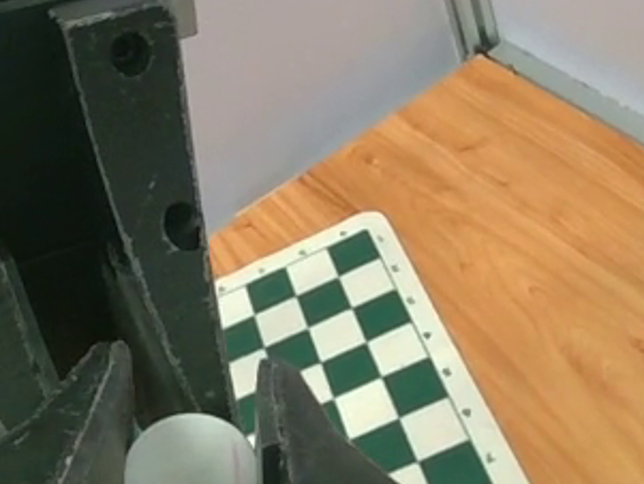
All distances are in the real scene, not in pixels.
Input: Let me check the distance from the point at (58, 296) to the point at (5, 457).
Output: Roughly 0.092m.
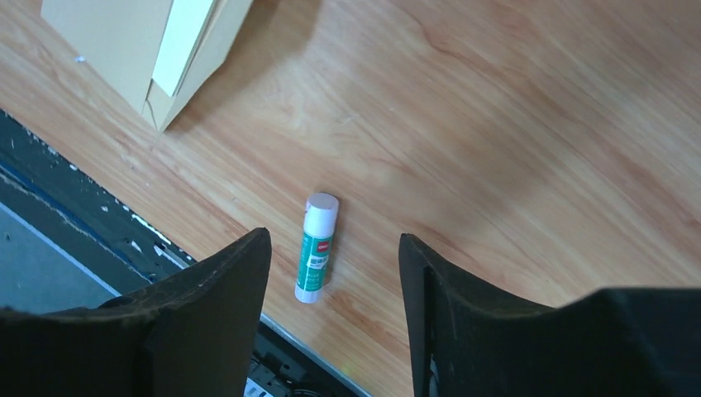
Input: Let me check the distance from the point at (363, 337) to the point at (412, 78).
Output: Roughly 0.197m.
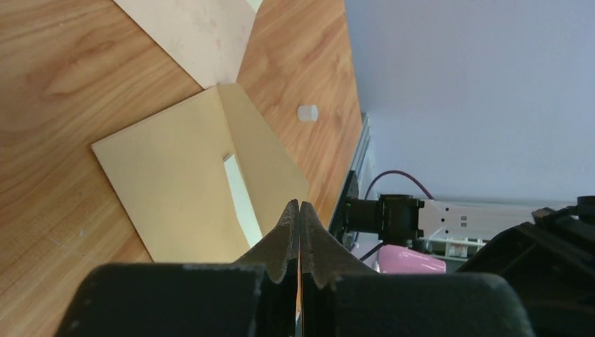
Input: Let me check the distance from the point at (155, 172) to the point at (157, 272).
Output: Roughly 0.176m.
